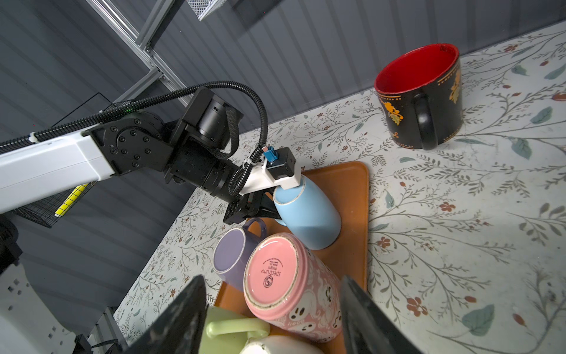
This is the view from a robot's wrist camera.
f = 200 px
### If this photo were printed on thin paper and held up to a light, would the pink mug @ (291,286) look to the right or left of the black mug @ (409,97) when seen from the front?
Left.

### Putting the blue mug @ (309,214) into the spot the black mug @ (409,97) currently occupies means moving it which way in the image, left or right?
Right.

